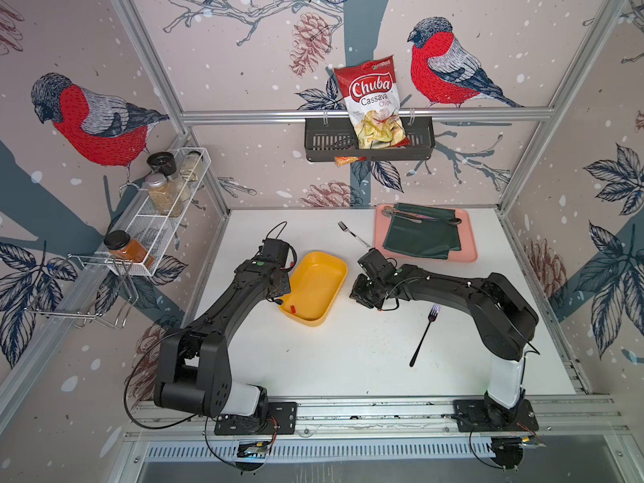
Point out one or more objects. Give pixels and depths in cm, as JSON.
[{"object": "white wire spice rack", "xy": [165, 194], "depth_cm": 72.9}, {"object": "clear spice jar", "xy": [189, 167], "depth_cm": 85.7}, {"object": "dark green cloth", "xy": [433, 240], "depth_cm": 112.4}, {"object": "dark spoon on cloth", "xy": [405, 215], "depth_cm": 120.9}, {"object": "silver lid spice jar", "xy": [162, 198], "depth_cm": 73.0}, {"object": "orange spice jar", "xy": [119, 244], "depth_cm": 59.7}]
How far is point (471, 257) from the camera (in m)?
1.068
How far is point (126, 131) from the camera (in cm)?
76.1
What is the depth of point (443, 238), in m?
1.127
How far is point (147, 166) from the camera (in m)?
0.731
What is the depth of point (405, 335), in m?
0.888
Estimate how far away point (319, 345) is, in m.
0.901
